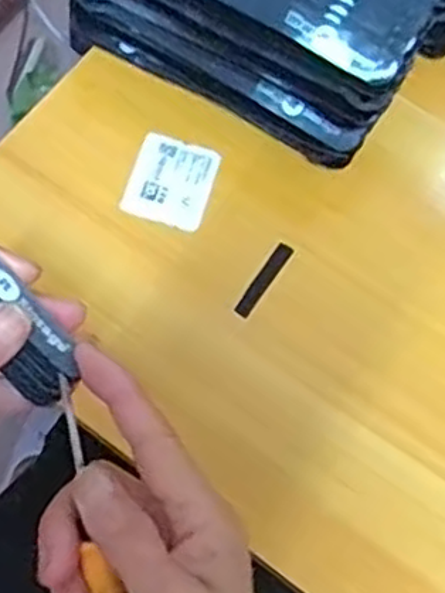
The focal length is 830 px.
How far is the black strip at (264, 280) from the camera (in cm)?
49.1
